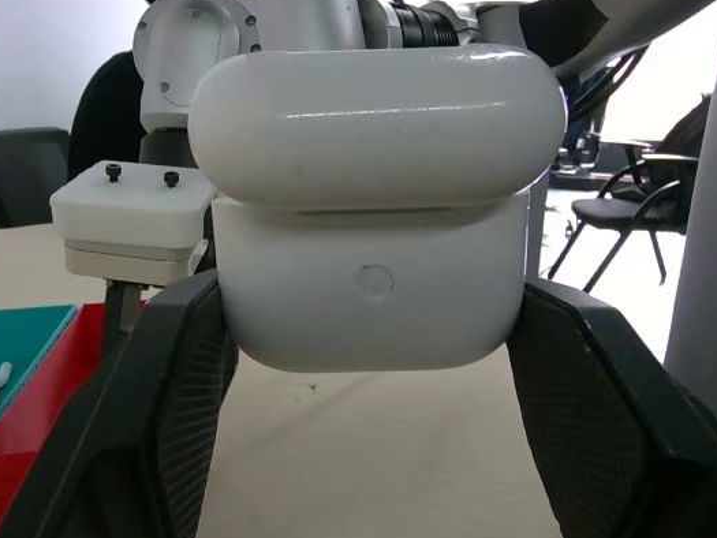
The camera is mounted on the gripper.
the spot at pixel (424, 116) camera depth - 7 centimeters
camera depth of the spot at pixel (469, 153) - 7 centimeters
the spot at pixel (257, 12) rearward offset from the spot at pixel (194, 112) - 17 centimeters
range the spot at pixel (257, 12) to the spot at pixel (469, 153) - 21 centimeters
